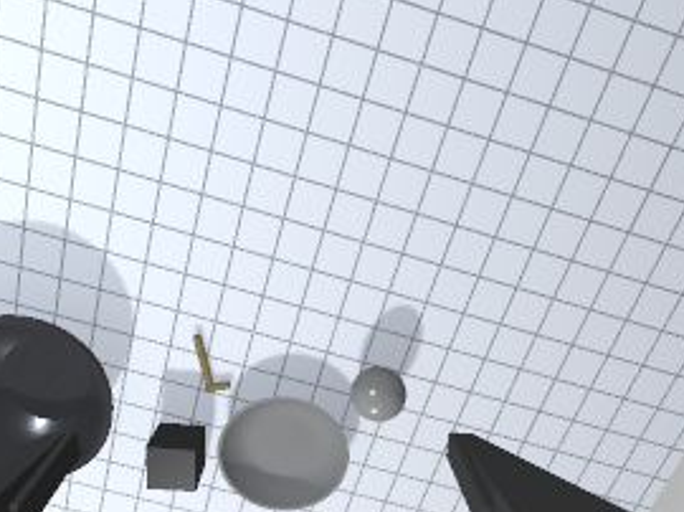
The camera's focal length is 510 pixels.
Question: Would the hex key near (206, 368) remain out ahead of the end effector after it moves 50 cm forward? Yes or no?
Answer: No.

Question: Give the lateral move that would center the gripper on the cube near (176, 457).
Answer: 8.4 cm to the left, roughly.

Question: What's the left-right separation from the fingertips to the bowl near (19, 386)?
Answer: Just about 20.8 cm to the left.

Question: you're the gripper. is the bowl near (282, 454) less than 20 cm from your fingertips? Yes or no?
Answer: No.

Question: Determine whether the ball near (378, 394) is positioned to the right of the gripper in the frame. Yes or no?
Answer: Yes.

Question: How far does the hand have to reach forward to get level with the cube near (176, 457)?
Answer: Roughly 20.3 cm.

